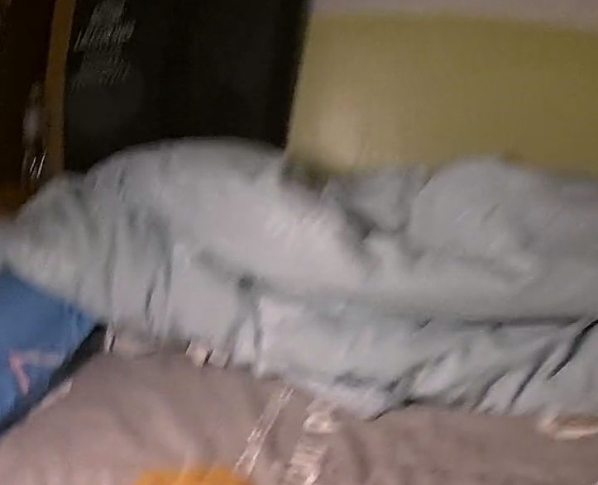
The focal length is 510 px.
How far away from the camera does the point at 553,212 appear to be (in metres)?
0.545

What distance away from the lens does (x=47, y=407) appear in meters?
0.543

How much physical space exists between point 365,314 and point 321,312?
0.052 m

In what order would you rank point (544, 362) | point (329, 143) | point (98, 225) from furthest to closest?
point (329, 143) > point (98, 225) > point (544, 362)

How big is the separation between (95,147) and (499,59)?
0.800 m

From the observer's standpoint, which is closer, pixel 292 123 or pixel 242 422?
pixel 242 422

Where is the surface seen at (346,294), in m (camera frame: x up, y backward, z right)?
(-0.057, -0.548, 0.051)

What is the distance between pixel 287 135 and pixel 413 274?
0.525 m

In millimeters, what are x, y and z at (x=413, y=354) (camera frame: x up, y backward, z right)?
(-117, -512, 120)

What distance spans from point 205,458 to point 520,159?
72.0 cm

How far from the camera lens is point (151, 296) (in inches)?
25.89

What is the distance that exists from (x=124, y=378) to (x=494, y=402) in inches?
17.78

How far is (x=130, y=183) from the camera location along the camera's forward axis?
28.09 inches

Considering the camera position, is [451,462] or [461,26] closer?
[451,462]

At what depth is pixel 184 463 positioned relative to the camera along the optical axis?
1.387 ft

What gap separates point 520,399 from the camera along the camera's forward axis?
48.2 centimetres

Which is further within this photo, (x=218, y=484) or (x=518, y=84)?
(x=518, y=84)

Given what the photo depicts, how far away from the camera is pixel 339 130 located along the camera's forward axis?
0.936 meters

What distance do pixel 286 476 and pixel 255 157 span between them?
41.5 centimetres

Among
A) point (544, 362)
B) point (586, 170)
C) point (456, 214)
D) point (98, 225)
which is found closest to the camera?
point (544, 362)

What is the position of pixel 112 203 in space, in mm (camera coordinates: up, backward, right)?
(68, -705, -270)

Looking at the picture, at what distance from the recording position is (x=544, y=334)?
19.46 inches

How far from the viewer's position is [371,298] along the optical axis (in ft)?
1.763
